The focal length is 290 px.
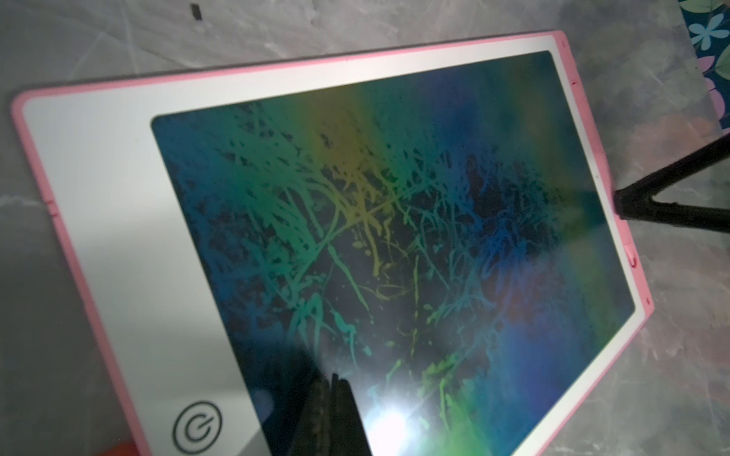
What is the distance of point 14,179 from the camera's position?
0.061 meters

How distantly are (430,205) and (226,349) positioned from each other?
92 mm

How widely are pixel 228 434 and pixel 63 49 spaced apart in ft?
0.348

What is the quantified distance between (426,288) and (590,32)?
0.215m

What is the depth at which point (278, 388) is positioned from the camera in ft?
0.268

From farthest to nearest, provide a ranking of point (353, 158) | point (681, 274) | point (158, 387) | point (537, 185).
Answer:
point (681, 274) → point (537, 185) → point (353, 158) → point (158, 387)

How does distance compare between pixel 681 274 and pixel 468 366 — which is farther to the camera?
pixel 681 274

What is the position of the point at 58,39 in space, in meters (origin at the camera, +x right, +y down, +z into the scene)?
(-0.081, -0.047, 0.069)

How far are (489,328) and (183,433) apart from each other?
12.0cm

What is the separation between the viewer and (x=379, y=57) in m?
0.121

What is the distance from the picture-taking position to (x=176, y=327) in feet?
0.240

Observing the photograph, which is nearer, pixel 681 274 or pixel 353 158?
pixel 353 158

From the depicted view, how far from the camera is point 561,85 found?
7.39 inches

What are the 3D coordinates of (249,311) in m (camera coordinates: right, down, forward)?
(-0.034, 0.023, 0.083)

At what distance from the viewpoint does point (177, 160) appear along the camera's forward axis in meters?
0.079

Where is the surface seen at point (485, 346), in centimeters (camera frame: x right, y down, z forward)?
(5.1, 4.8, 13.1)

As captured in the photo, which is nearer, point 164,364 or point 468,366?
point 164,364

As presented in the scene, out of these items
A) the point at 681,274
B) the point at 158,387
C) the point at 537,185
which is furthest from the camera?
the point at 681,274

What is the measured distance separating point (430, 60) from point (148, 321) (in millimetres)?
144

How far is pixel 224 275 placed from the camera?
81 mm

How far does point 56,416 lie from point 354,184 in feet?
0.330

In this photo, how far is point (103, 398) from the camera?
0.065m

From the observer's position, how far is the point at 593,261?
183 mm
